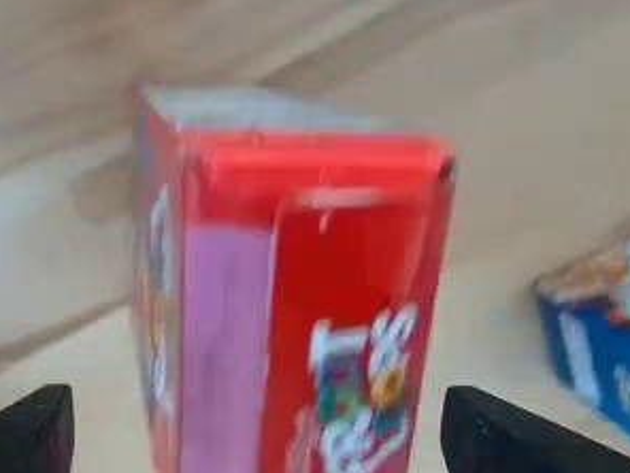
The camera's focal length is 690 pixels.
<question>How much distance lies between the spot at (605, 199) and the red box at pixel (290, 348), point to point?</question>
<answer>About 0.190 m</answer>
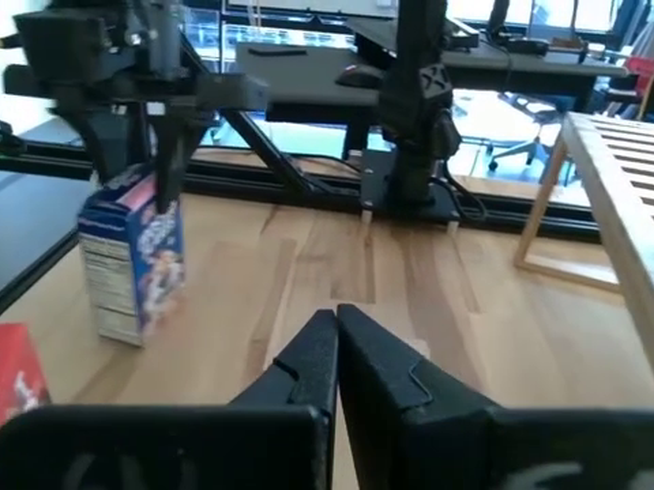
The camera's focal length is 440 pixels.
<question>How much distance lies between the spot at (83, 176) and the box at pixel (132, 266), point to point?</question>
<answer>About 0.354 m</answer>
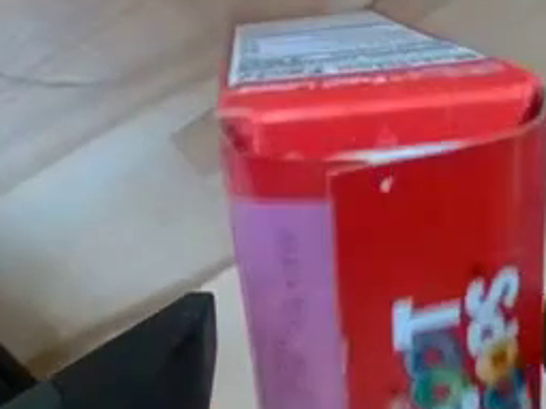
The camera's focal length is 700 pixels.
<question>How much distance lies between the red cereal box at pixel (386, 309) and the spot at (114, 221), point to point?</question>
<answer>About 0.136 m</answer>
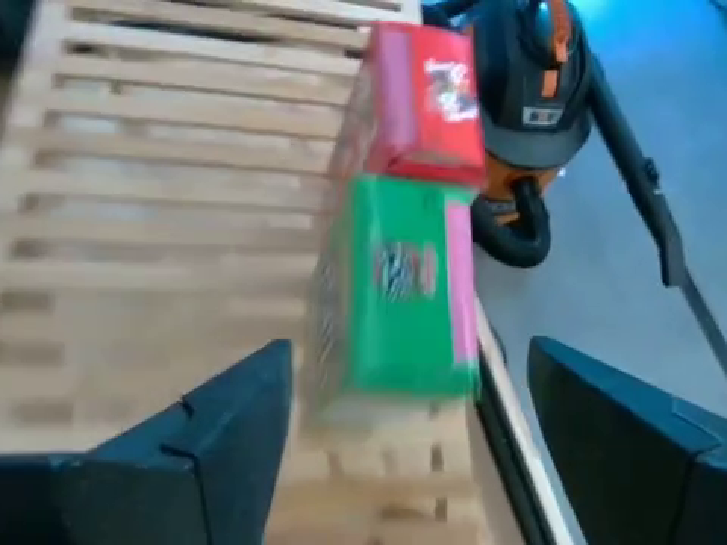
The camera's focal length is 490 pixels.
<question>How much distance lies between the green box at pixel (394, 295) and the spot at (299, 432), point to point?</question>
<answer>About 0.114 m</answer>
